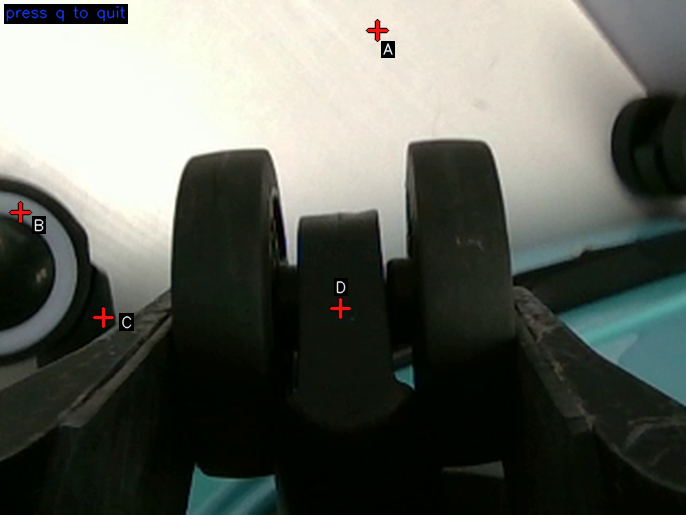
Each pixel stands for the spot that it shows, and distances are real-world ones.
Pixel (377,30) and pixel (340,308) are 243mm apart.
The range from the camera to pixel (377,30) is 347mm.
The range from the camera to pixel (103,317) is 291mm.
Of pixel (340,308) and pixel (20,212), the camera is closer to pixel (340,308).
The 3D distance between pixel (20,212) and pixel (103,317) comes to 45mm.
